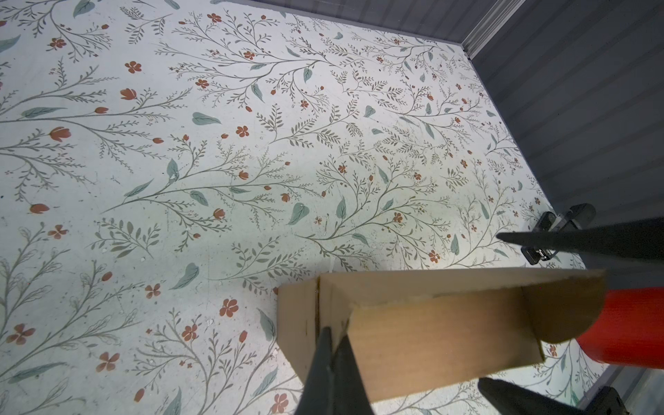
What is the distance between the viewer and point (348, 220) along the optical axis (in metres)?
0.310

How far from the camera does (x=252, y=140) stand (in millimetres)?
300

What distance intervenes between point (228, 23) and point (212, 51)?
6.6 cm

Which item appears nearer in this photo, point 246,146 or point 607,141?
point 246,146

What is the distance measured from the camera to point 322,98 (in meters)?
0.372

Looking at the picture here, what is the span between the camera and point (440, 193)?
0.393m

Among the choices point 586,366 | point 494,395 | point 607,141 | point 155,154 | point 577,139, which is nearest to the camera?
point 494,395

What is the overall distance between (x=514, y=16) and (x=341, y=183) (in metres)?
0.656

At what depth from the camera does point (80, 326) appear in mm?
188

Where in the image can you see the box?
[431, 333]

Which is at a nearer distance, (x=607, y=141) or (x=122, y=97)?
(x=122, y=97)

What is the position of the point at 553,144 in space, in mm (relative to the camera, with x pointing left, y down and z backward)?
(-521, -139, -546)

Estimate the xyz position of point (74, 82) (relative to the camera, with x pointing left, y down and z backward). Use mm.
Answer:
(277, -126, -250)

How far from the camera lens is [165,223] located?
0.234 m

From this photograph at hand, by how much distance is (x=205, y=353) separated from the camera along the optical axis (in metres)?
0.210

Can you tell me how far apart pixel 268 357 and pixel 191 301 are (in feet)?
0.293

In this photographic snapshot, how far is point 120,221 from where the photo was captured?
8.72 inches

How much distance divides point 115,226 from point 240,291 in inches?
5.10
